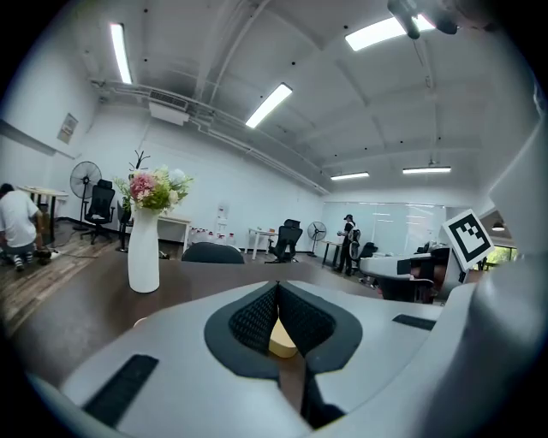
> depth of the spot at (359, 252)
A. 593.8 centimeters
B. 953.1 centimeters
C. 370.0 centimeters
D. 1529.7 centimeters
C
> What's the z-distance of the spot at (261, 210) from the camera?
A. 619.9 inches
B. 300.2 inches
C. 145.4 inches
C
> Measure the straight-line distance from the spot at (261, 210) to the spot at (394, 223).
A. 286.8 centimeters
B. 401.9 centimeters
B
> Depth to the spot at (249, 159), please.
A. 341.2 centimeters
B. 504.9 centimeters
A
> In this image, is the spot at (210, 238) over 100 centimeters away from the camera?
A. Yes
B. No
A
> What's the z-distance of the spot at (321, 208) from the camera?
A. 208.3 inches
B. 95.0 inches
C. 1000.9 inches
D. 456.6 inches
A
